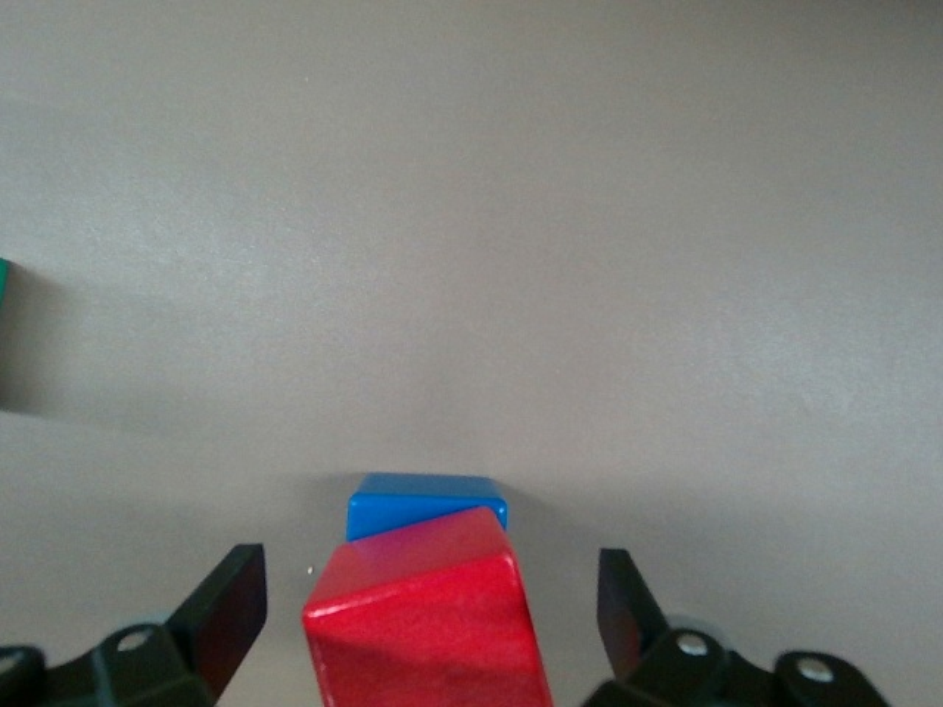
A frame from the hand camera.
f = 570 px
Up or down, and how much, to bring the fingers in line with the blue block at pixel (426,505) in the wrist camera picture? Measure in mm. Up: 10 mm
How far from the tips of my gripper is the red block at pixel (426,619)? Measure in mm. Around 29 mm
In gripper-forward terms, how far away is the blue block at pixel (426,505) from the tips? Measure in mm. Around 18 mm
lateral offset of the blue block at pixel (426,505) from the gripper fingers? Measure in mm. Left: 4 mm
